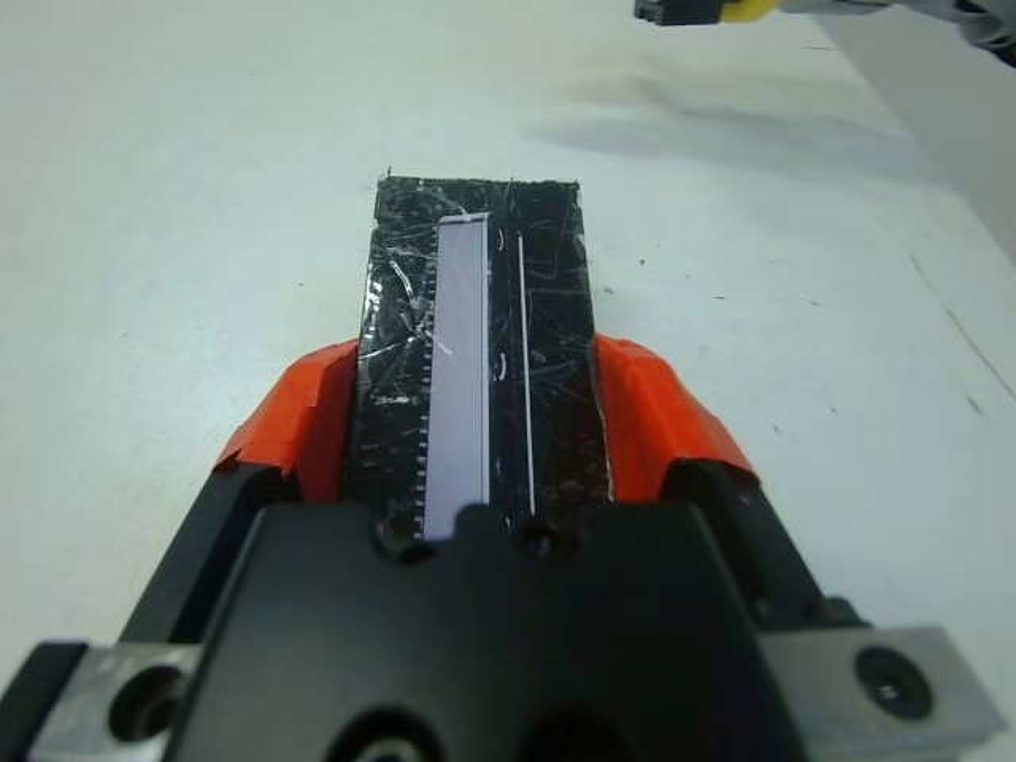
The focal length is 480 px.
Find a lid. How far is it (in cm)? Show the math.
Location: (473, 342)
Opposite edges: (357, 359), (596, 359)
Apparent size = 596 - 357 = 239 px
Actual size ≈ 5.9 cm
Distance = focal length · actual size / apparent size = 480 · 5.9 / 239 = 11.8 cm
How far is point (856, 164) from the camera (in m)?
0.244
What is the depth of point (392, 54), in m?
0.307
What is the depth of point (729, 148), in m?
0.248
